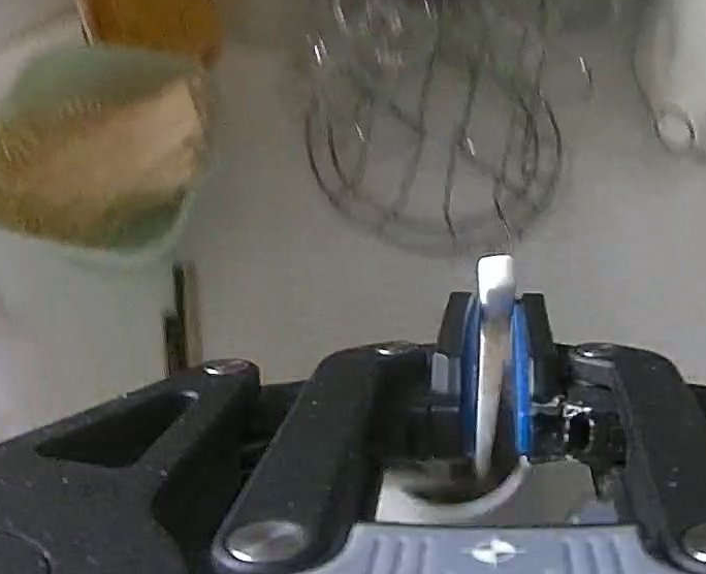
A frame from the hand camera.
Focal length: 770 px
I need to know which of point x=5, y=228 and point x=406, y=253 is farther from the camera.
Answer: Comparing point x=5, y=228 with point x=406, y=253, the object at greater depth is point x=406, y=253.
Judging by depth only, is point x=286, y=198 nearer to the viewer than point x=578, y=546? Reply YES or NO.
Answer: NO
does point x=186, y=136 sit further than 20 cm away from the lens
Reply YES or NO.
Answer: YES
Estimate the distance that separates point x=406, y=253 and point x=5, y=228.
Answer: Measured in 3D, the distance from point x=406, y=253 to point x=5, y=228 is 24.4 cm.
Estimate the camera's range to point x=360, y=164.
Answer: Along the camera's viewing axis, point x=360, y=164 is 50.8 cm out.
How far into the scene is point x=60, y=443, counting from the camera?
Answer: From the viewpoint of this photo, point x=60, y=443 is 8.4 cm away.
